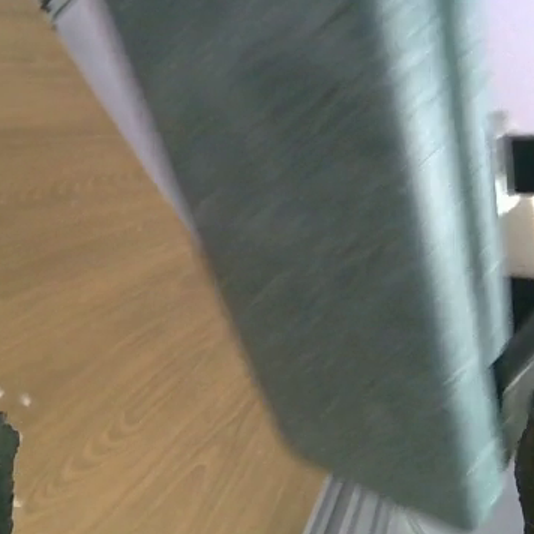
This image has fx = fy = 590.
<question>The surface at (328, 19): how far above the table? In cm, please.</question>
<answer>It's 32.8 cm up.</answer>
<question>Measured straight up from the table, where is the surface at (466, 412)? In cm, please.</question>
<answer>It's 30.1 cm up.</answer>
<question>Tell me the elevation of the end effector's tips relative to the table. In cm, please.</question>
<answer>The tips are 28.3 cm up.</answer>
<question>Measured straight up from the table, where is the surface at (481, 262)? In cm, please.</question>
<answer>It's 32.2 cm up.</answer>
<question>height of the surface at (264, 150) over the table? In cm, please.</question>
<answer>It's 30.2 cm up.</answer>
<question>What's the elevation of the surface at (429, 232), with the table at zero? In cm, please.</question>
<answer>Its height is 32.0 cm.</answer>
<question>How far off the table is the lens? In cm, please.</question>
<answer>It's 33.7 cm up.</answer>
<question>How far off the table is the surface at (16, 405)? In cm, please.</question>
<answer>It's 0.0 cm up.</answer>
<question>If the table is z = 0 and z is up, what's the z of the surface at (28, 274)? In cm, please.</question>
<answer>Its height is 0.0 cm.</answer>
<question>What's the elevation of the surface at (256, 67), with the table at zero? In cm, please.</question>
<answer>It's 31.2 cm up.</answer>
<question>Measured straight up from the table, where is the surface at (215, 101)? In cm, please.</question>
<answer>It's 30.0 cm up.</answer>
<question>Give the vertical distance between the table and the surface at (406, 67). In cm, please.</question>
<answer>Its height is 33.3 cm.</answer>
